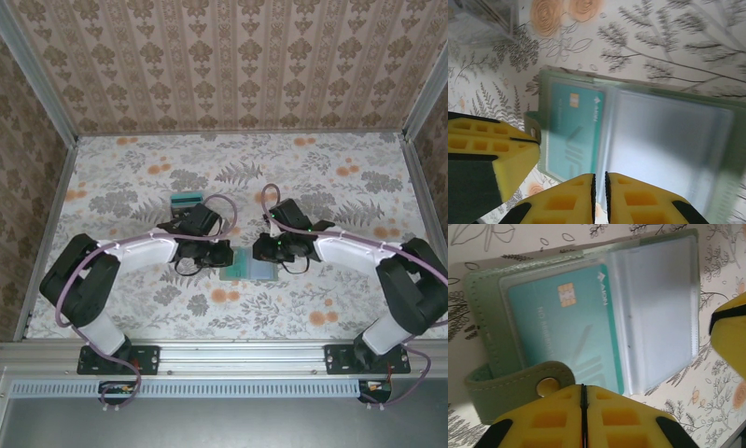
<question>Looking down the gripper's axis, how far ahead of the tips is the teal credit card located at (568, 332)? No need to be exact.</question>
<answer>3cm</answer>
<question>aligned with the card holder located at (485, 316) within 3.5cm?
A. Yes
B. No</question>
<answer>B</answer>
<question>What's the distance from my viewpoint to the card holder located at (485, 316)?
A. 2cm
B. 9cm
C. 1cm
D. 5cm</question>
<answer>B</answer>
